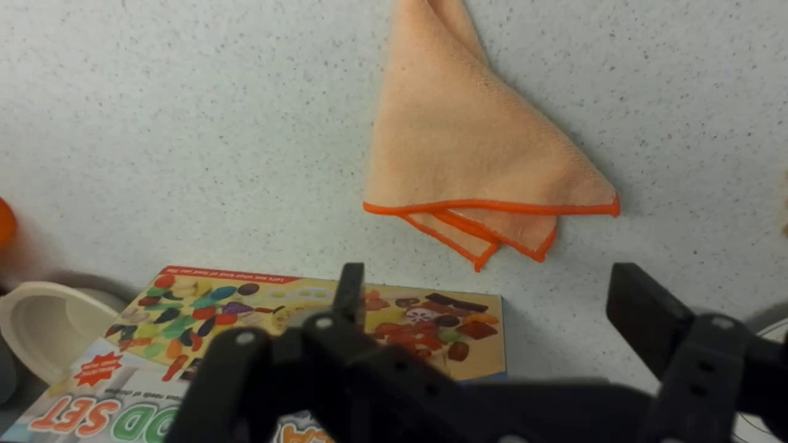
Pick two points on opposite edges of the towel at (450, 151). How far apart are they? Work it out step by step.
Physical span ≈ 15.7 cm
Endpoints: (385, 70), (539, 261)
Span in the image = √((539 − 385)² + (261 − 70)²) = 245 px
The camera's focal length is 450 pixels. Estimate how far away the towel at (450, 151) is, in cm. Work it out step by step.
Distance from the camera = focal length × physical span ÷ span in the image = 450 × 15.7 ÷ 245 = 28.8 cm
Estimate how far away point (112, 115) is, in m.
0.322
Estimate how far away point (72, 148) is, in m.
0.342
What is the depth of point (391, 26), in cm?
26.0
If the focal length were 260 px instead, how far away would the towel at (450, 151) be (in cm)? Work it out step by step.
Distance from the camera = focal length × physical span ÷ span in the image = 260 × 15.7 ÷ 245 = 16.7 cm
